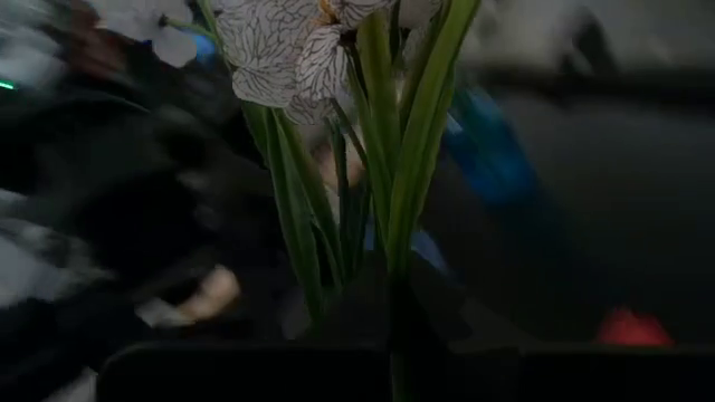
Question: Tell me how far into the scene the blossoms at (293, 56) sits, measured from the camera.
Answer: Approx. 3.7 inches

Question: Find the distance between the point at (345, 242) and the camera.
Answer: Approx. 4.4 inches

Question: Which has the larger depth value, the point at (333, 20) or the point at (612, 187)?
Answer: The point at (612, 187)

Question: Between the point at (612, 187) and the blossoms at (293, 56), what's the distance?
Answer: Approx. 12.9 inches

